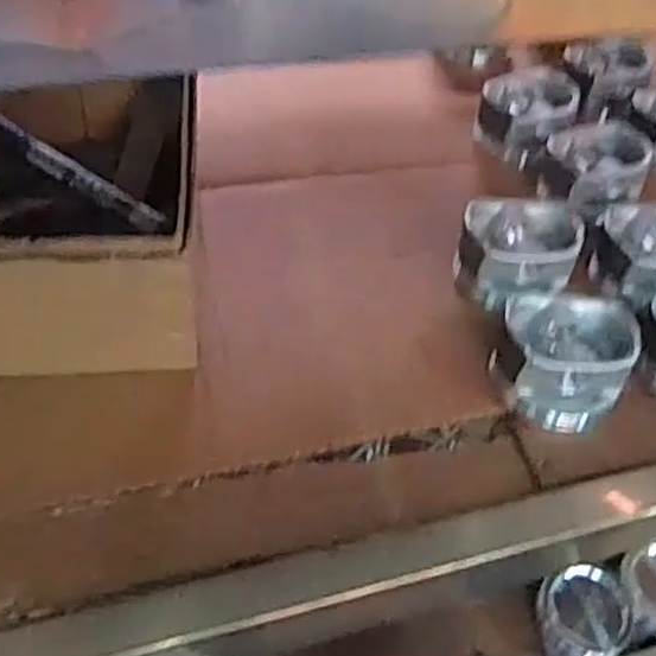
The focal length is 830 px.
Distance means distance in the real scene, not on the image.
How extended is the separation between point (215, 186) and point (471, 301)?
20.4 centimetres

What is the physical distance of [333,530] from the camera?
17.05 inches

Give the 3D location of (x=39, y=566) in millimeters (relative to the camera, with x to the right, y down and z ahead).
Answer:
(-132, 109, 407)

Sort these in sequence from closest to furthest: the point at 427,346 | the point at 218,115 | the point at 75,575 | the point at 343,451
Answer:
the point at 75,575
the point at 343,451
the point at 427,346
the point at 218,115

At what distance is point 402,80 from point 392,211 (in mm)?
168

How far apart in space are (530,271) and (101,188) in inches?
10.48

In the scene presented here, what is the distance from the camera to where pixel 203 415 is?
0.471 metres

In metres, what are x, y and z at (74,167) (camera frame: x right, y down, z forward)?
(-0.150, -0.096, 0.502)

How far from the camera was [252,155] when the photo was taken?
0.623 metres

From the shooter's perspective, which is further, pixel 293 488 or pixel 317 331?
pixel 317 331

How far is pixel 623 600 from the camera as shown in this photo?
2.216 feet

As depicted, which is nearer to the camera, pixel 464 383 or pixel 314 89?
pixel 464 383

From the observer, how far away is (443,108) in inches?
27.35

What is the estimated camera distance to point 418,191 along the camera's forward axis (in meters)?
0.625

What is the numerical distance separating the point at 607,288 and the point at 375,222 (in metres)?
0.168

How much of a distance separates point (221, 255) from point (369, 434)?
162 millimetres

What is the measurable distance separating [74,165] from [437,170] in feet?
0.920

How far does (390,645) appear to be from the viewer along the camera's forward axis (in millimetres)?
672

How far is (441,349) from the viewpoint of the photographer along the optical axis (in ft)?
1.652

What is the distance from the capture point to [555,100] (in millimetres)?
633

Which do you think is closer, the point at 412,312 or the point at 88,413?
the point at 88,413

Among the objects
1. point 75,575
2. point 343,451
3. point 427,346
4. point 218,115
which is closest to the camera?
point 75,575

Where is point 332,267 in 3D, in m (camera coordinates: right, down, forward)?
(0.004, -0.040, 0.547)
